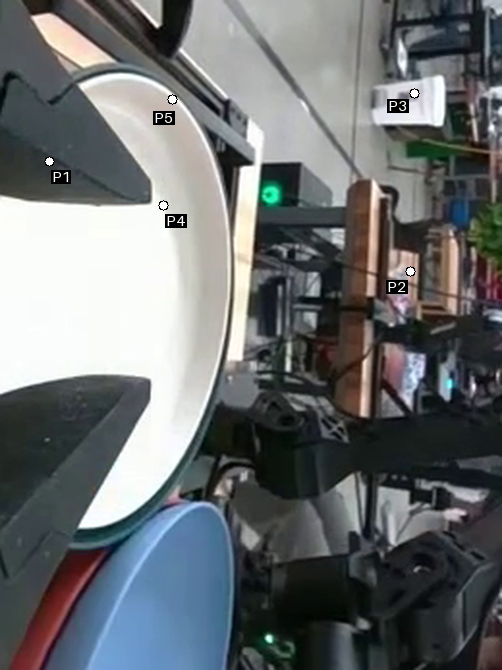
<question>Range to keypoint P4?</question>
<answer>31.1cm.</answer>
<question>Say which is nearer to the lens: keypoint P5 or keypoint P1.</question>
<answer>Keypoint P1.</answer>
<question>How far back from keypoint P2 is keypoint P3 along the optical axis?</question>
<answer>277.8cm.</answer>
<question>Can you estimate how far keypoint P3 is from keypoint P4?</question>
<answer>499.2cm.</answer>
